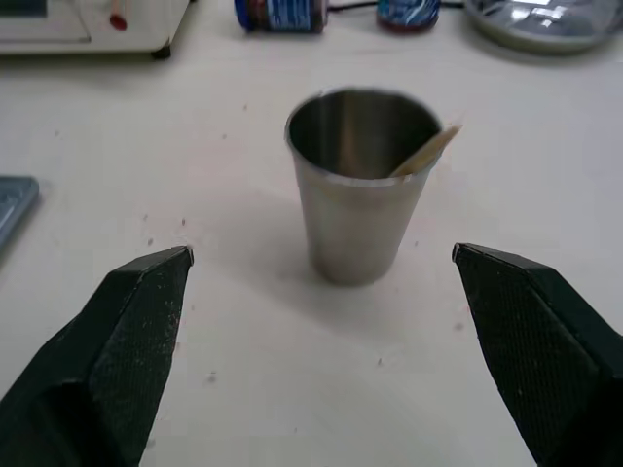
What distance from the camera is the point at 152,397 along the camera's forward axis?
7.4cm

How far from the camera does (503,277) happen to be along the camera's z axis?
3.17 inches

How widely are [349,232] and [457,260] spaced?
0.069 metres

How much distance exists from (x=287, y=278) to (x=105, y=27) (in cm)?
25.7

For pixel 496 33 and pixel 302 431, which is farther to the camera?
pixel 496 33

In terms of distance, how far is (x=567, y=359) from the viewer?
62mm

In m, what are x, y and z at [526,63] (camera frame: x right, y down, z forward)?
(0.199, -0.154, 0.337)

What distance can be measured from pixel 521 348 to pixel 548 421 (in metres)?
0.013

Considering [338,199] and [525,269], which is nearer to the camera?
[525,269]

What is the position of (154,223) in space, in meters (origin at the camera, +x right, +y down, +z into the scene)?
(-0.097, -0.008, 0.248)

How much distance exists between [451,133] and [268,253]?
121 mm

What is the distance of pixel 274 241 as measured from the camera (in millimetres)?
229

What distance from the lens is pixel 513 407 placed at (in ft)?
0.247

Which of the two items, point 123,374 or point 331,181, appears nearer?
point 123,374

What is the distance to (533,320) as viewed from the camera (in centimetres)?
7.0

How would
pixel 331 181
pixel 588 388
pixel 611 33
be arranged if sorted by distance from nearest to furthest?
1. pixel 588 388
2. pixel 331 181
3. pixel 611 33

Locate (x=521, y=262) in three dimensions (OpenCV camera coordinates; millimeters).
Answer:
(46, 6, 80)

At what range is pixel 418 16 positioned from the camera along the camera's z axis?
0.364 meters

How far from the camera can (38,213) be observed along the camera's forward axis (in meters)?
0.255

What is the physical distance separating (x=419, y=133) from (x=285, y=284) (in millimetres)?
103

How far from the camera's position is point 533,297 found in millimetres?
70

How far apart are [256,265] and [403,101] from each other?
11.6 cm

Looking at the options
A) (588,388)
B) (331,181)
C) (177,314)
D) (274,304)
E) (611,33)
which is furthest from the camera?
(611,33)
